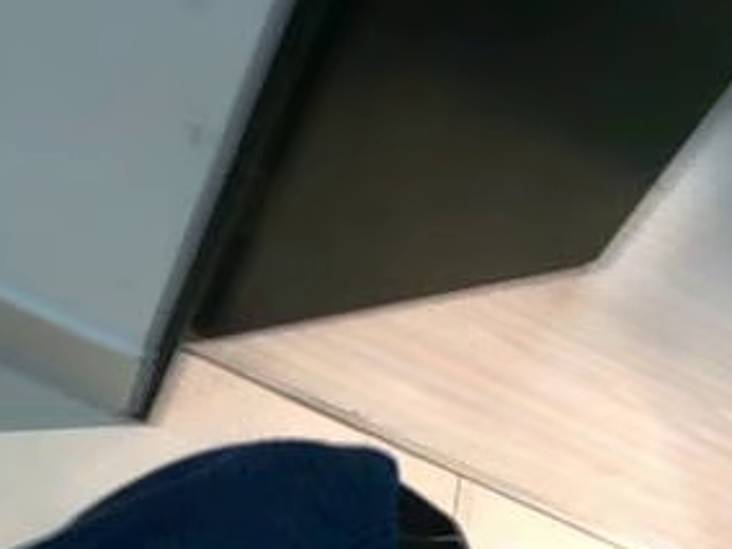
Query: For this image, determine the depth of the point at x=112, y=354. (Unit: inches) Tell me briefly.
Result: The point at x=112, y=354 lies at roughly 43.4 inches from the camera.
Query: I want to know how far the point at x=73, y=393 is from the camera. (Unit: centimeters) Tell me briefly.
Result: Looking through the camera, the point at x=73, y=393 is about 114.1 centimeters away.
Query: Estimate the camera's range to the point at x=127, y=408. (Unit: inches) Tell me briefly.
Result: The depth of the point at x=127, y=408 is 45.1 inches.
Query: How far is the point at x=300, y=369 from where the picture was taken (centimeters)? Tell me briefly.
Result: Along the camera's viewing axis, the point at x=300, y=369 is 130.5 centimeters out.
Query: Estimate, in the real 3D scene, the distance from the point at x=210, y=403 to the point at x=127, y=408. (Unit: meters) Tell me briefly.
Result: The point at x=210, y=403 and the point at x=127, y=408 sit about 0.104 meters from each other.
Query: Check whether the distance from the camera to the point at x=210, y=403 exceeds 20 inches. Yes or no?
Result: yes
